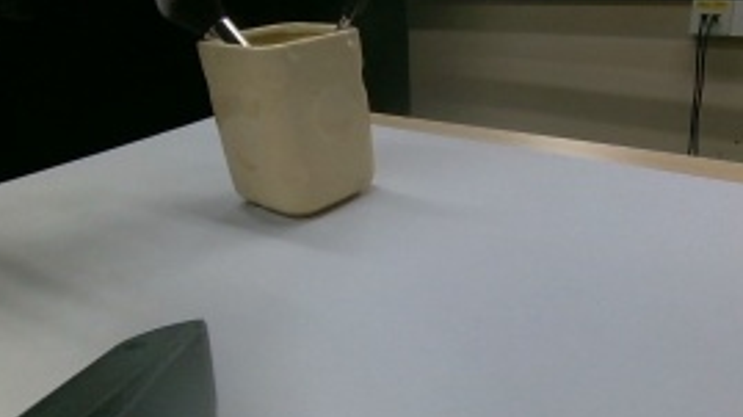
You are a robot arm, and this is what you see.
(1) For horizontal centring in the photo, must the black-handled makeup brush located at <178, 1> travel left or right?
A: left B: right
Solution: B: right
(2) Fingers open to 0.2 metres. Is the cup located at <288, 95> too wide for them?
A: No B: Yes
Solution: A: No
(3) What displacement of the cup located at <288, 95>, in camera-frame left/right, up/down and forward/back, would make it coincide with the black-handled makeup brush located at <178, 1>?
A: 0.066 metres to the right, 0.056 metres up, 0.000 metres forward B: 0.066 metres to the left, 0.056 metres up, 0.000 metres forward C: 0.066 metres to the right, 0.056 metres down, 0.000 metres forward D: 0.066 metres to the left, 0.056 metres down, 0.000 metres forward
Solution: B: 0.066 metres to the left, 0.056 metres up, 0.000 metres forward
